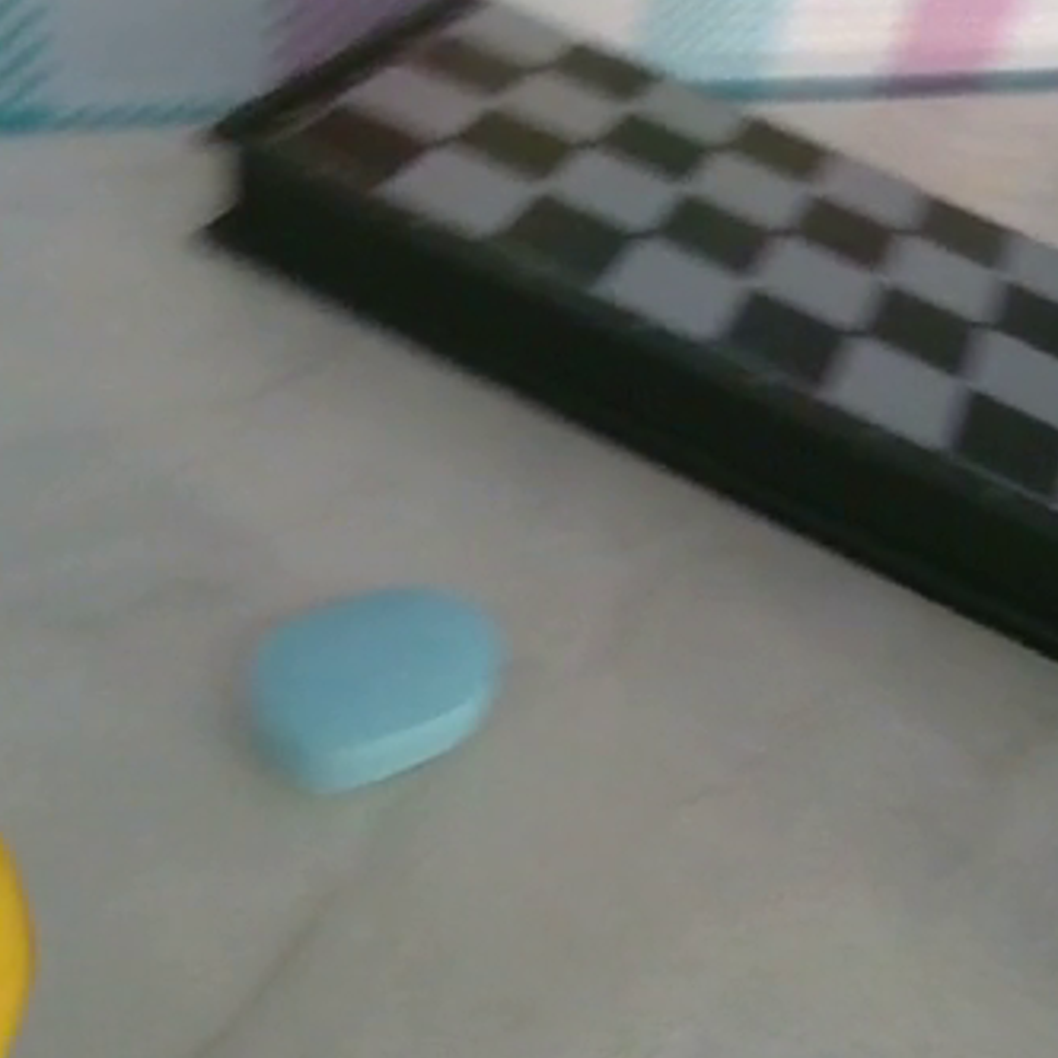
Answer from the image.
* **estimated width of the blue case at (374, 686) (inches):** 2.4
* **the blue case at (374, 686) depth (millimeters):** 290
